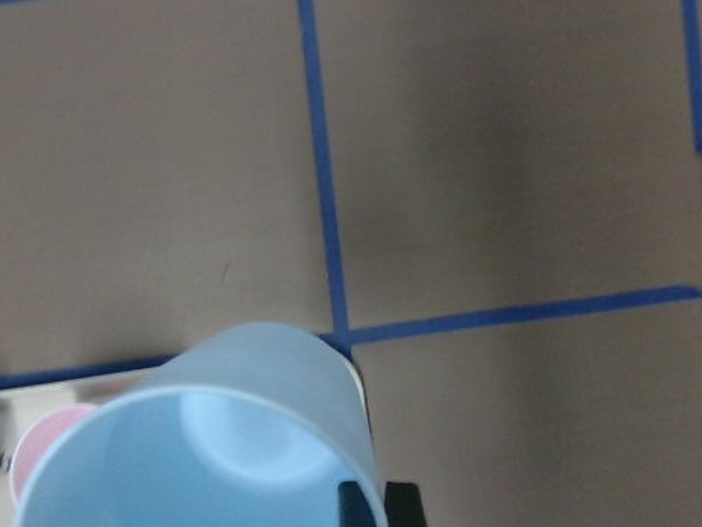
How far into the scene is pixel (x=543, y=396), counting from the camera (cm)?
45.2 centimetres.
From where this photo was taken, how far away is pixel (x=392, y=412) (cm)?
45.0 centimetres.
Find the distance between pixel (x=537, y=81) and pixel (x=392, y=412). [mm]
230 millimetres.
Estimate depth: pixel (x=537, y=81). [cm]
45.0 centimetres.
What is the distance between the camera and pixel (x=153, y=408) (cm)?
20.0 centimetres.
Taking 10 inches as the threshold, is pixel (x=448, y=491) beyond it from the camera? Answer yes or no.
Yes.
